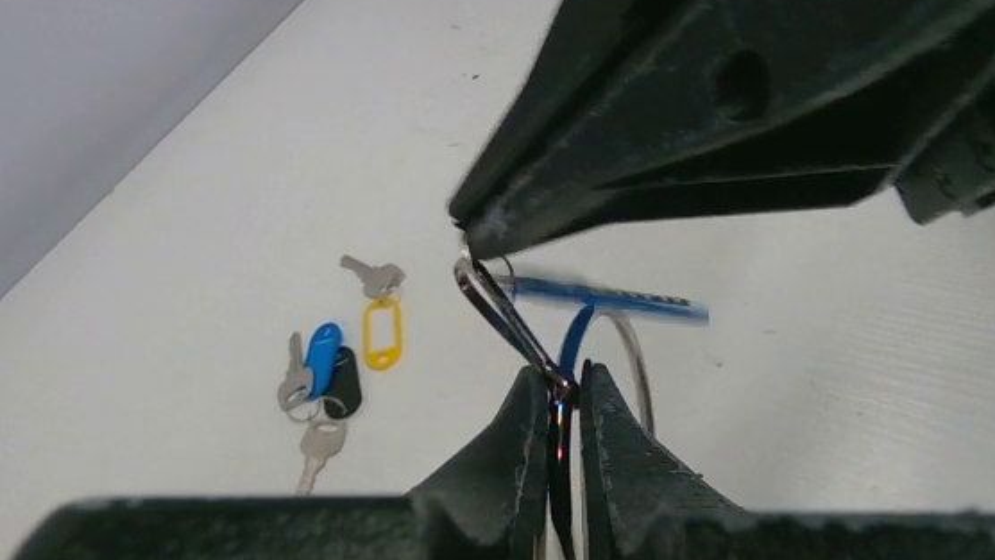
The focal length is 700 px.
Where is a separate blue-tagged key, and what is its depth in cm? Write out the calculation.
Position in the image: (324, 346)
Edges: (309, 399), (330, 323)
Size in the image = sqrt((330 - 309)^2 + (399 - 323)^2) = 79 px
Real size: about 4.7 cm
Depth = focal length * real size / size in the image = 700 * 4.7 / 79 = 41.6 cm
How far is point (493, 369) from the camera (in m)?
0.37
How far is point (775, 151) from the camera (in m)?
0.11
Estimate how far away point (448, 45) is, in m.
0.56
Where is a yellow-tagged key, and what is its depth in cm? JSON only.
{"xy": [380, 358], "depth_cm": 39.1}
